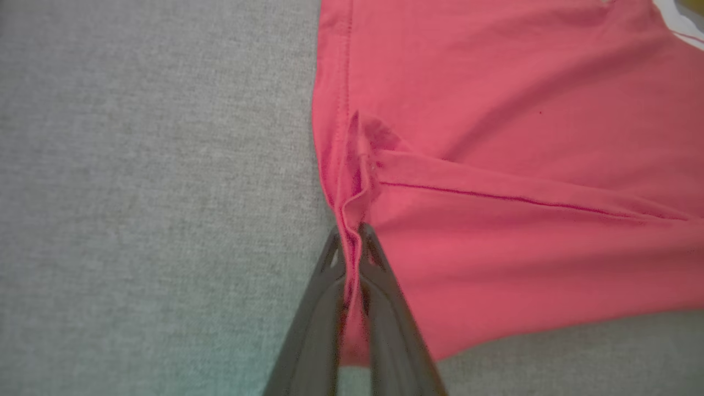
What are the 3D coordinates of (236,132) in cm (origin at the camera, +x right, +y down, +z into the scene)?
(-4.9, -3.4, 11.6)

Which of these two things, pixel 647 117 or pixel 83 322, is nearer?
pixel 83 322

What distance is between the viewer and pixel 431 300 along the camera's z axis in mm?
111

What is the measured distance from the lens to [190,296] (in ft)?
0.33

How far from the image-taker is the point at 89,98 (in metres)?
0.11

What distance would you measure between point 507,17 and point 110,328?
0.24m

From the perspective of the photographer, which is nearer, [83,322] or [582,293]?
[83,322]

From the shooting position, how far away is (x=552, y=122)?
14.0 cm

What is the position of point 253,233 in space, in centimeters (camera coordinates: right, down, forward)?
(-4.0, 1.0, 11.0)

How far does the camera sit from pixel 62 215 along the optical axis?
3.86 inches

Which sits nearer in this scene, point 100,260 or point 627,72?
point 100,260

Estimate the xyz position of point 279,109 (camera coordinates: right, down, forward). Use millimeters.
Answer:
(-32, -46, 123)

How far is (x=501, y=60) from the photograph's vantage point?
14.3 cm

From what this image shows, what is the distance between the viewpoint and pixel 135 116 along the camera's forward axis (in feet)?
0.36

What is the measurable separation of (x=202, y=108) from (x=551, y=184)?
0.536ft

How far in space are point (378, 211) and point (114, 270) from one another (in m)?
0.10

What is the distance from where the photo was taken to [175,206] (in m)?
0.11

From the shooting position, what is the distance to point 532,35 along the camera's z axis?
14.9 centimetres

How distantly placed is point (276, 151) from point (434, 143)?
0.236ft

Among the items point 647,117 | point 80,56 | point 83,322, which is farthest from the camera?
point 647,117

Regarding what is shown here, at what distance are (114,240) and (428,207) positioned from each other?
125 mm

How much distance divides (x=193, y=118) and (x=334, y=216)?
0.07 meters

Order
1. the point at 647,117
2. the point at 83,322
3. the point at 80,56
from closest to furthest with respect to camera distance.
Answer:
the point at 83,322 < the point at 80,56 < the point at 647,117
